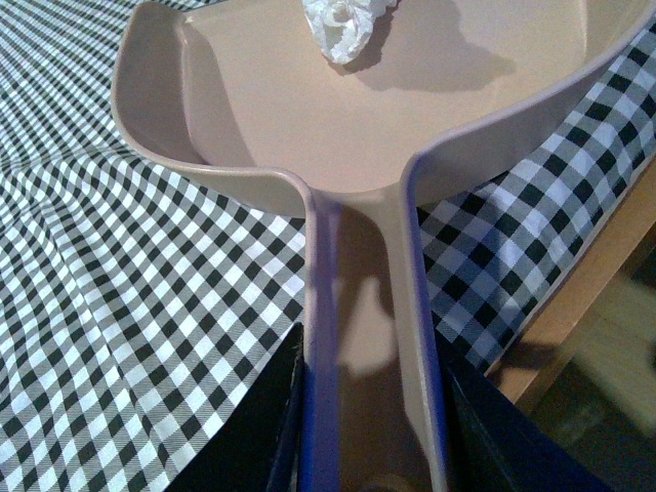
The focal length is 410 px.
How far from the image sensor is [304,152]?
0.657 ft

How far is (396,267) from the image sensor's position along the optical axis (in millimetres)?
97

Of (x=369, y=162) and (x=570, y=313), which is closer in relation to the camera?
(x=369, y=162)

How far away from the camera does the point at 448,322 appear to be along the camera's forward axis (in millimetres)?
198

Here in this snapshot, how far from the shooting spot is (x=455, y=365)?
3.30 inches

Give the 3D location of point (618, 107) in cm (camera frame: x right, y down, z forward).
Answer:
(15.7, -7.8, 21.9)

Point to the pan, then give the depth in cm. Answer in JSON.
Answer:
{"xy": [246, 123], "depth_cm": 21.9}

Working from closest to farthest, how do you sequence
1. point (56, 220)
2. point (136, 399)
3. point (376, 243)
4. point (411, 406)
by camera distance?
point (411, 406) → point (376, 243) → point (136, 399) → point (56, 220)

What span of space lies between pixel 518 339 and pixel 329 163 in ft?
0.47

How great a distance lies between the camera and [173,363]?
23.7cm

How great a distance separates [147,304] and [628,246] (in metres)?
0.31

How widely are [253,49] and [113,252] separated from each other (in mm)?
183

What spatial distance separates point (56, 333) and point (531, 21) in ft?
1.11

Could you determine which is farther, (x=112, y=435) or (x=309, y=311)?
(x=112, y=435)

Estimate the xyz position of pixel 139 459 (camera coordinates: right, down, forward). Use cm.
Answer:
(-10.0, 11.1, 21.6)

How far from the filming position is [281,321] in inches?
8.82

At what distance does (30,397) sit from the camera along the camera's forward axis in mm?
264

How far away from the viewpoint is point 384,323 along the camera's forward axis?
3.93 inches
